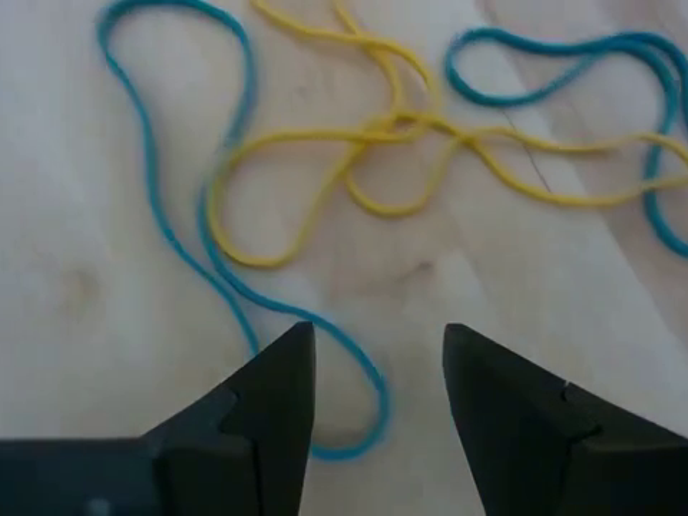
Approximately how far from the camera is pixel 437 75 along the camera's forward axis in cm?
14.7

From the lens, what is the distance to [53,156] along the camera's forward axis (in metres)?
0.124

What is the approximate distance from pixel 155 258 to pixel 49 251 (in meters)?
0.027

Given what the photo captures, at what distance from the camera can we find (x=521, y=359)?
0.280ft

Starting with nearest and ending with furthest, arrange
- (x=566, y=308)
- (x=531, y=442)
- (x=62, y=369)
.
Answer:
(x=531, y=442)
(x=62, y=369)
(x=566, y=308)

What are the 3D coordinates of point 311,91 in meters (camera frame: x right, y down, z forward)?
(-0.010, -0.050, 0.139)

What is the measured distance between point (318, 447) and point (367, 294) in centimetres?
4.1

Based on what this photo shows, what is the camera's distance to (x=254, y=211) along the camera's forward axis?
0.128 meters

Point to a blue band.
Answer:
[357,422]

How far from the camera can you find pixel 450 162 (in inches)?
5.50

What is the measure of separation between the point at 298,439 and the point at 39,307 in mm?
78

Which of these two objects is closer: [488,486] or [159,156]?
[488,486]

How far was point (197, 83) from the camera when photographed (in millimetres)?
135

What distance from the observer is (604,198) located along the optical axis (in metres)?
0.143

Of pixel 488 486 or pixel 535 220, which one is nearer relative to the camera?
pixel 488 486

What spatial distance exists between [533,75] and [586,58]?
22 millimetres

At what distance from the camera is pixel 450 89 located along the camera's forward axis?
0.146 m

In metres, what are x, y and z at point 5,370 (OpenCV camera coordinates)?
(-0.082, 0.027, 0.110)
